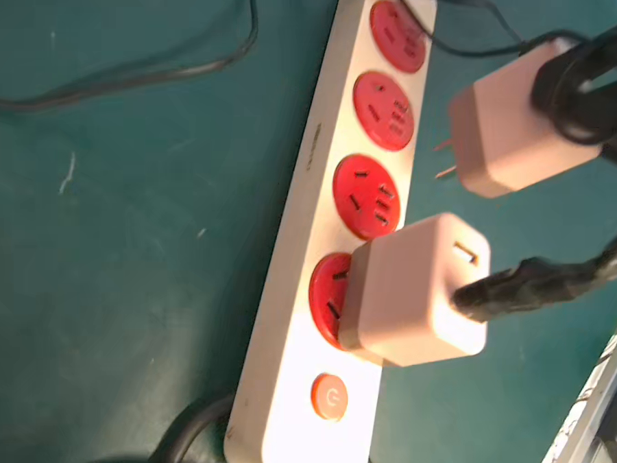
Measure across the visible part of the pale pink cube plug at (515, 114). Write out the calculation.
Physical size ≈ 4.3 cm
Edges: (497, 70), (542, 180)
Size in pixels = √((542 - 497)² + (180 - 70)²) = 119 px
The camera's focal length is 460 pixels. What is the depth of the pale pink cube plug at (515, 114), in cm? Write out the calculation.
Depth = focal length × physical size / size in pixels = 460 × 4.3 / 119 = 16.6 cm
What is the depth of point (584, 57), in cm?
15.2
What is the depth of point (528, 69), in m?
0.168
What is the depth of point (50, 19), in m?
0.166
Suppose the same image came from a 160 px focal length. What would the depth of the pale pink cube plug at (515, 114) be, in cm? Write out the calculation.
Depth = focal length × physical size / size in pixels = 160 × 4.3 / 119 = 5.8 cm
